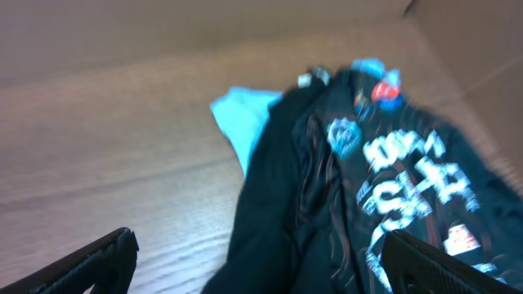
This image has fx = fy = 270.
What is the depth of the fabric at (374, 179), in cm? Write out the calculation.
Real span ≈ 28.9 cm
Edge pixels: (246, 179), (501, 179)
Span in the image = 501 − 246 = 255 px
Distance from the camera = focal length × real span / span in the image = 270 × 28.9 / 255 = 30.6 cm
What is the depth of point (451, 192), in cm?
27.9
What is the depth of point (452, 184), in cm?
28.3
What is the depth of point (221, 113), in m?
0.32
